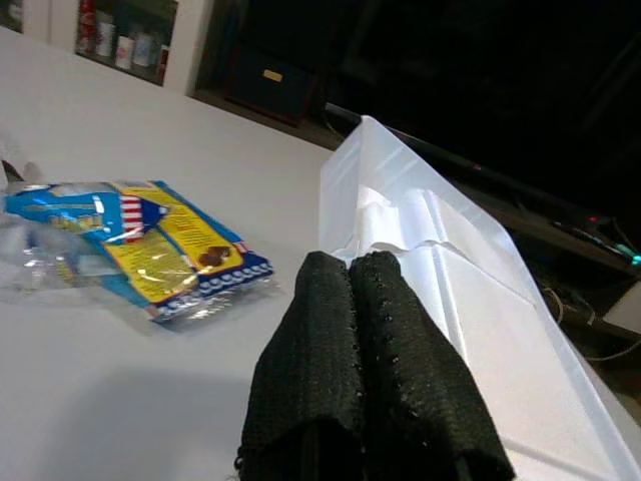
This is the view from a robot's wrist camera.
how far is it the spot at (80, 310) to the spot @ (452, 272)
In cm, please. -> around 19.1 cm
Compute the depth of the spot at (80, 310) in camera coordinates. In cm, please. -> around 21.5 cm
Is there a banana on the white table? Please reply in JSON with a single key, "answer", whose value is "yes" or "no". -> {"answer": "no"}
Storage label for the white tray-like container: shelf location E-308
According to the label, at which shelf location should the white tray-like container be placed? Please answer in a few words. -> Shelf location E-308
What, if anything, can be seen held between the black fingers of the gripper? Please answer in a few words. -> Nothing visible
Farther one, the spot at (317, 84) or the spot @ (452, 272)? -> the spot at (317, 84)
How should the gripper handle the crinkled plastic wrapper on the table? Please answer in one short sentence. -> Pinch a raised fold of the wrapper gently and lift it slowly.
